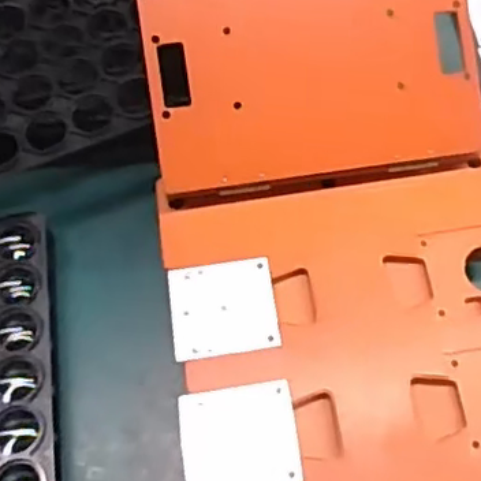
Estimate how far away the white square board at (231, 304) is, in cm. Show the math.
Edge pixels: (171, 318), (275, 302)
Real size ≈ 4.9 cm
Size in pixels = sqrt((275 - 171)^2 + (318 - 302)^2) = 105 px
Focal length ≈ 800 px
Depth = focal length * real size / size in pixels = 800 * 4.9 / 105 = 37.3 cm
